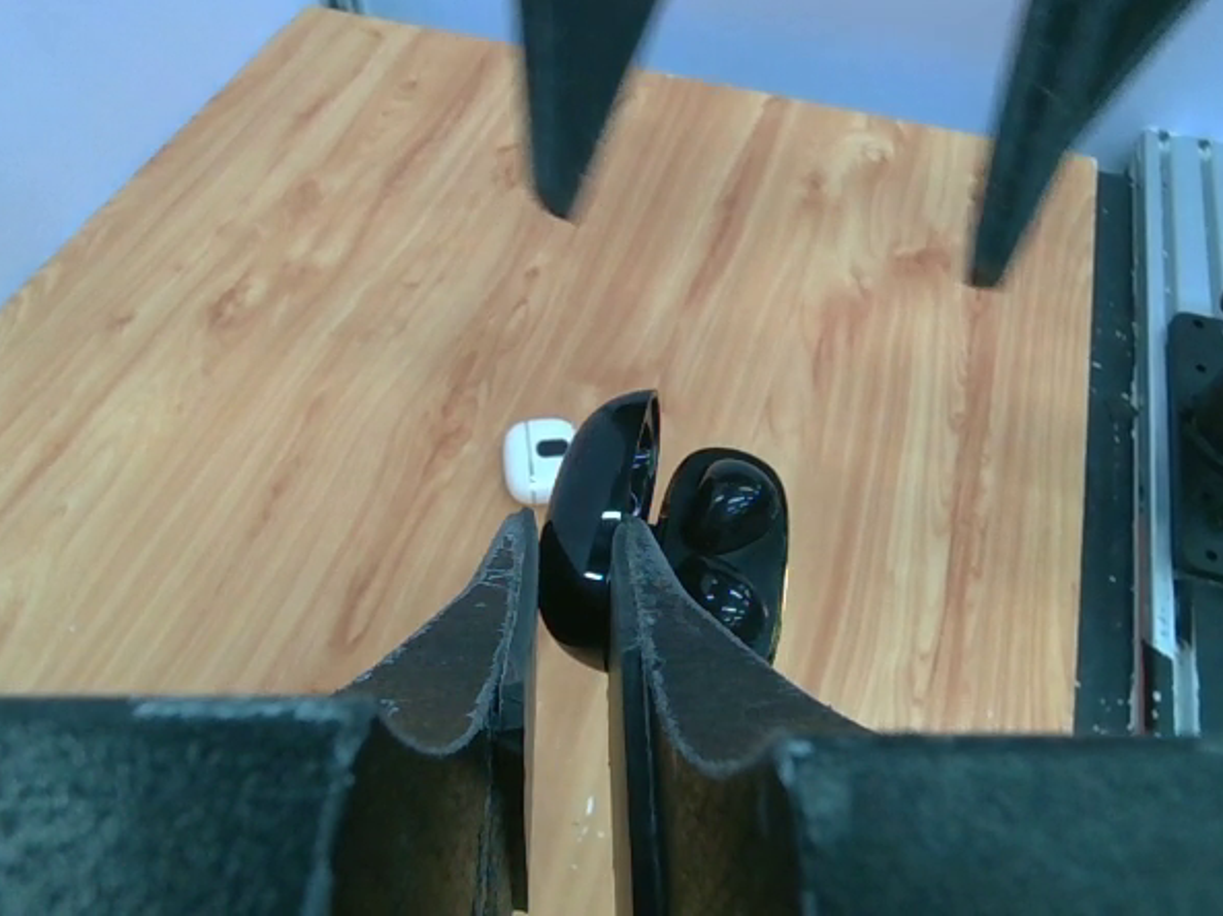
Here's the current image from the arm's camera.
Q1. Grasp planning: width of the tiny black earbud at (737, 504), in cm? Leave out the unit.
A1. 1.4

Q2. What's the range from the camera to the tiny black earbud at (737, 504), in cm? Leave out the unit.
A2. 15.8

